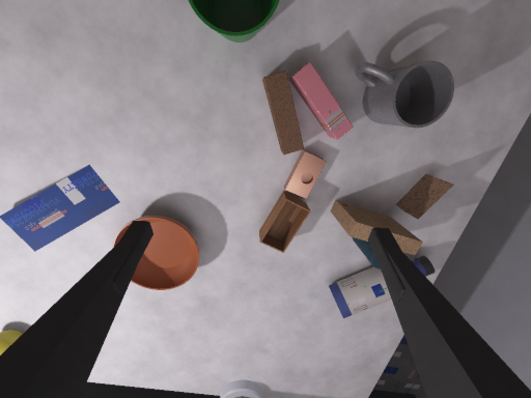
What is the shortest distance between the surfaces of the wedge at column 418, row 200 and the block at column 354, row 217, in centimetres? 2.0
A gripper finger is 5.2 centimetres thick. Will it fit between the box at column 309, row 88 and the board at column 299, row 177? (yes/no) No.
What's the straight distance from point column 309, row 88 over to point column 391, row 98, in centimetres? 9.0
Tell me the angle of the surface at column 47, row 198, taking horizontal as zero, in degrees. 8
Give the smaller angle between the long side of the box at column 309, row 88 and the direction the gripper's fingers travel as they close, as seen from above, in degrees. 49
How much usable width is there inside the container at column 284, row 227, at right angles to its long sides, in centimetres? 3.7
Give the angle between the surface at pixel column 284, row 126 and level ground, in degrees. 0
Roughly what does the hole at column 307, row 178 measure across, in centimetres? 1.8
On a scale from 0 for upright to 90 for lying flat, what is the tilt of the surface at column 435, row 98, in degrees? 0
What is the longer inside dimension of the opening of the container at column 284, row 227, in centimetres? 7.3
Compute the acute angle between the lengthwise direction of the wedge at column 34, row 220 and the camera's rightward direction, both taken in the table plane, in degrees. 28
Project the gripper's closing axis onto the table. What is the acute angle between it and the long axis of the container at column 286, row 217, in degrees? 63
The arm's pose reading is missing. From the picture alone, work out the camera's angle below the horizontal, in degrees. 70
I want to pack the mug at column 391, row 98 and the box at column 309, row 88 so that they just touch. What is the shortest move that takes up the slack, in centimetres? 3.3
